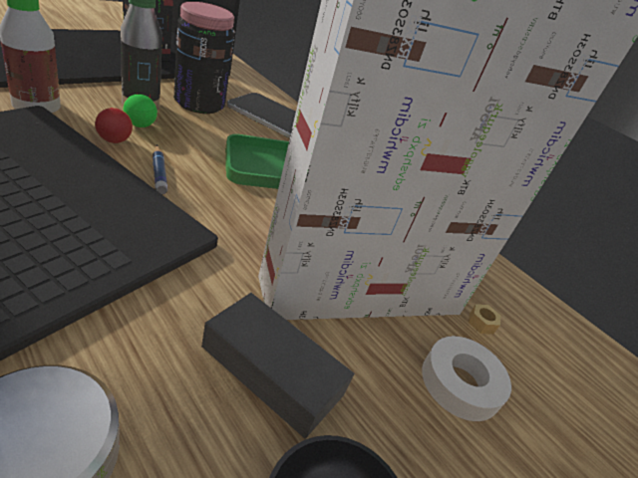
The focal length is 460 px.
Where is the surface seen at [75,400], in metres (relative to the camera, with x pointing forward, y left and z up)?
(0.257, 0.137, -0.091)

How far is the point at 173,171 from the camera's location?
520 millimetres

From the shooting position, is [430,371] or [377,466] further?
[430,371]

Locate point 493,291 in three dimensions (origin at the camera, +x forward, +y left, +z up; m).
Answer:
(0.494, -0.189, -0.057)

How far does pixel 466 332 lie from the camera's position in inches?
17.03

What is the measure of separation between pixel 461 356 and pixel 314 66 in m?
0.260

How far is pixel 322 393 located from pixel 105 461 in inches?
5.22

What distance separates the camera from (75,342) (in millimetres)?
324

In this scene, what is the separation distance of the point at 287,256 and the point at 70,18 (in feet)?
2.474

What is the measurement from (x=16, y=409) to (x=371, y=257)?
0.248 meters

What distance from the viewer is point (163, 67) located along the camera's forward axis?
2.388ft

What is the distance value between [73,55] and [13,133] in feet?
0.854

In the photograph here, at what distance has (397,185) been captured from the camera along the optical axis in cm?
32.2

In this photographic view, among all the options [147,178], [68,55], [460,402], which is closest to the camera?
[460,402]

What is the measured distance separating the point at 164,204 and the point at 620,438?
0.454m

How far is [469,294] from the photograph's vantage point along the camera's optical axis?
43.0cm

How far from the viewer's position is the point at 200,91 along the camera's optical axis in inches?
24.57

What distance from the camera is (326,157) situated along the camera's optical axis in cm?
29.2

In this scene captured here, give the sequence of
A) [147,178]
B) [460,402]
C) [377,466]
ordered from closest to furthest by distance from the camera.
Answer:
[377,466] < [460,402] < [147,178]

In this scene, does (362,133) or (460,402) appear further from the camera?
(460,402)

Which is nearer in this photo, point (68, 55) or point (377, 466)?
point (377, 466)

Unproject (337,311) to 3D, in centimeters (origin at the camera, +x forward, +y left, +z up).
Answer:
(39.8, -1.6, -6.3)

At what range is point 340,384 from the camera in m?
0.314
